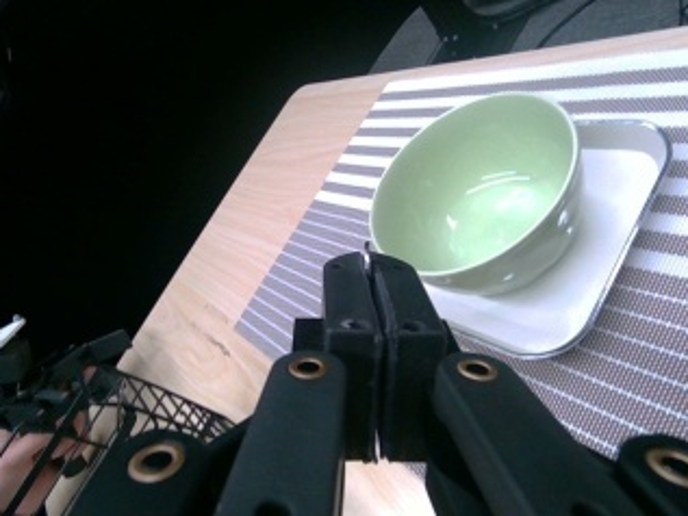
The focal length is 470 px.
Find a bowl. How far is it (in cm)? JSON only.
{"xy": [474, 204], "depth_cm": 31.4}
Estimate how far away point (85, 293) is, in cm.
113.9
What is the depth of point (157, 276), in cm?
123.6
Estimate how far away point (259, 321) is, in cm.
43.8
